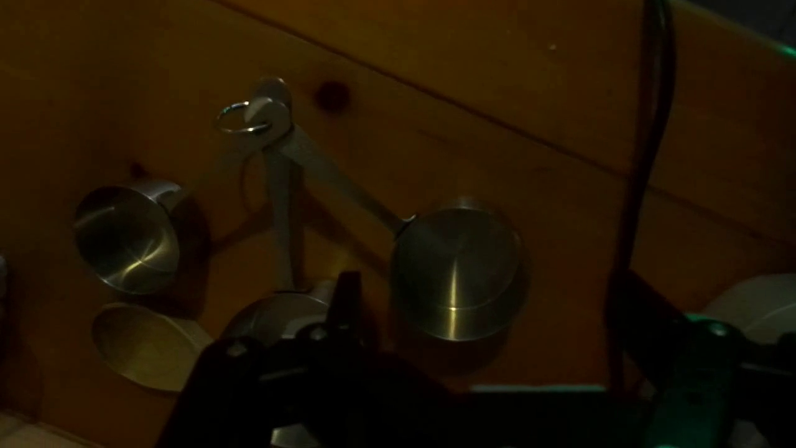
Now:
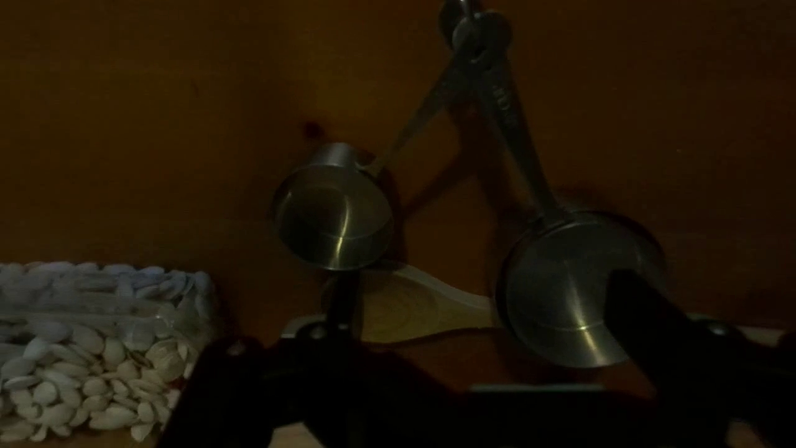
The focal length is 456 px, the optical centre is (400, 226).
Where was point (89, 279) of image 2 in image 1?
out of view
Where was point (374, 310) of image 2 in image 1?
[144, 350]
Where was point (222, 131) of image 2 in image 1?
[61, 140]
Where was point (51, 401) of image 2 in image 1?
out of view
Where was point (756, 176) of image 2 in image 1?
[506, 353]
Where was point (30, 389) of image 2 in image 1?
out of view
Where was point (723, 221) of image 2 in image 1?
[473, 384]
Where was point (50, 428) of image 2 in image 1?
out of view
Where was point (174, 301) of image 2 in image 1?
out of view
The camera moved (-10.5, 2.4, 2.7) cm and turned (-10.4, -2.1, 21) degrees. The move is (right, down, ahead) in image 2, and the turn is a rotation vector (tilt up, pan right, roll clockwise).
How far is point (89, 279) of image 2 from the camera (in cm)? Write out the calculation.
Match in image 1: out of view, so can't triangulate
Estimated depth ≈ 25.6 cm
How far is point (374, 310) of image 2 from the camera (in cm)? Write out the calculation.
Match in image 1: (144, 350)
Lens distortion: small
Corrected for the turn = (144, 350) rotated by (10.4, 2.1, -21) degrees = (219, 339)
Disparity in x = 219 - 374 = -155 px
Pixels from centre = 219 - 400 = -181 px
Depth = (focal length × move right - pixels from centre × move ahead) / disparity = (456 × (-10.5) - (-181) × 2.7) / (-155) = (-4788 - (-488.7)) / (-155) = -4299.3 / (-155) = 27.7 cm
